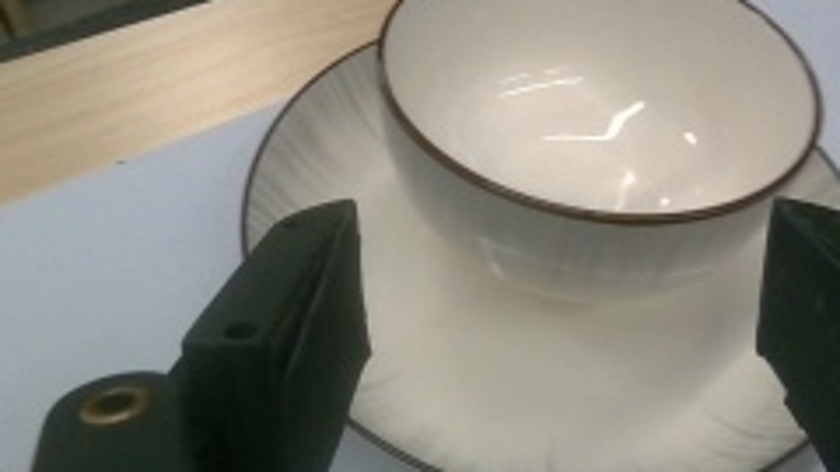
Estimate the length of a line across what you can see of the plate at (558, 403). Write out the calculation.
True span ~ 15.4 cm
Edge pixels: (250, 185), (791, 448)
Span in pixels = sqrt((791 - 250)**2 + (448 - 185)**2) = 602 px
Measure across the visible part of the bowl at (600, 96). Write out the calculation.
True span ~ 10.8 cm
Edge pixels: (386, 124), (817, 124)
Span in pixels = 817 - 386 = 431 px
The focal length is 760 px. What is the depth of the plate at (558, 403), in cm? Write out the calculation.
Depth = focal length * true span / span in pixels = 760 * 15.4 / 602 = 19.4 cm
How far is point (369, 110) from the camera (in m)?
0.25
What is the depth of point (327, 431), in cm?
7.7
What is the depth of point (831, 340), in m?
0.08
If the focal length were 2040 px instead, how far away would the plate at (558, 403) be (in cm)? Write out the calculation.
Depth = focal length * true span / span in pixels = 2040 * 15.4 / 602 = 52.2 cm
